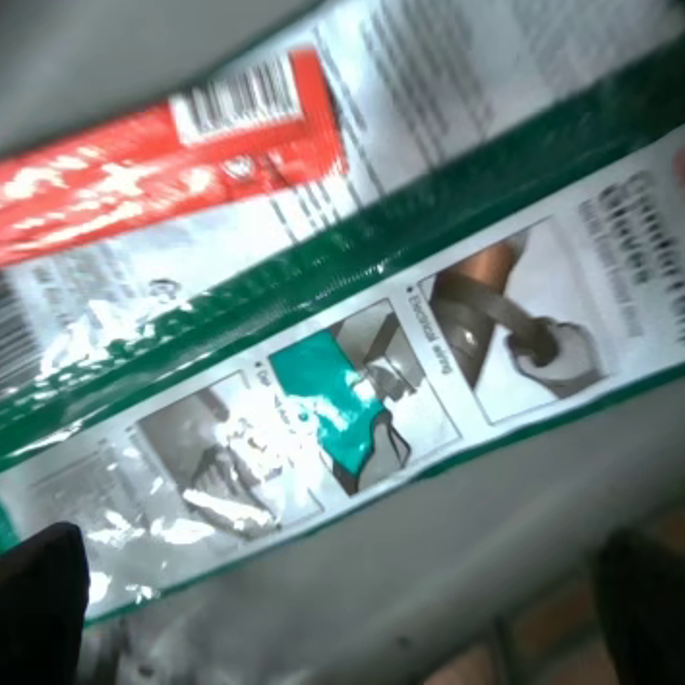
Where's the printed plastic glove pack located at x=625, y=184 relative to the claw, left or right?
right
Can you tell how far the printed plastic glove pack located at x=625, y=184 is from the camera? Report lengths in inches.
about 6 inches
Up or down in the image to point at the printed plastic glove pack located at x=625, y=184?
up
